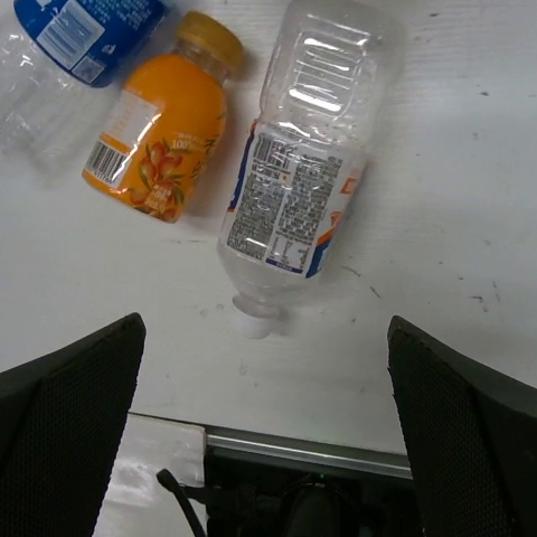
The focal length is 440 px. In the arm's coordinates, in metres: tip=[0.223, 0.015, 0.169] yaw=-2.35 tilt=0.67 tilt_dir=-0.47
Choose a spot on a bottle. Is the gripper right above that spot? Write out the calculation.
Bottle: at (333, 67)
Where the gripper would land: (315, 260)
Error right in the picture ≈ 0.006 m
Error up in the picture ≈ 0.100 m
Picture right, in the arm's axes = (cos(yaw), sin(yaw)) = (cos(-2.35), sin(-2.35)) = (-0.703, -0.711)
Picture up, in the arm's axes = (-sin(yaw), cos(yaw)) = (0.711, -0.703)
Move = error right * picture right + error up * picture up = 0.006 * (-0.703, -0.711) + 0.100 * (0.711, -0.703) = (0.067, -0.075) m
Target = tip + move = (0.223, 0.015) + (0.067, -0.075) = (0.290, -0.060) m
Length of the move = sqrt(0.067^2 + (-0.075)^2) = 0.101 m
Lined up (within 0.02 m)? 0.101 >= 0.02, so no
